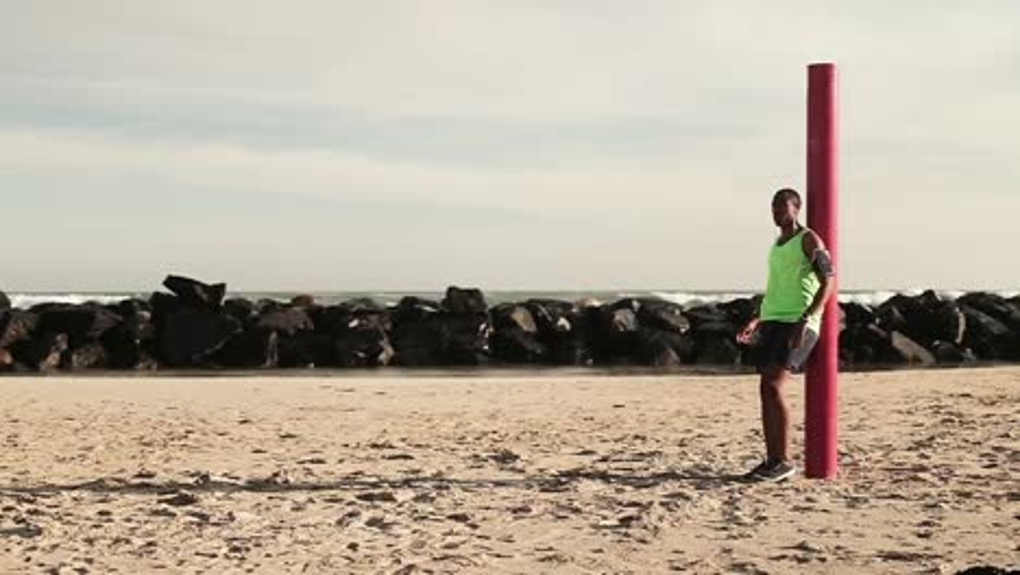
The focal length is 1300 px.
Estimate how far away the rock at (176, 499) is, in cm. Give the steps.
Edges: (159, 501), (199, 498)
Real size ≈ 21.2 cm
Size in the image = sqrt((199 - 159)^2 + (501 - 498)^2) = 40 px
Distance from the camera = focal length * real size / size in the image = 1300 * 21.2 / 40 = 689.0 cm
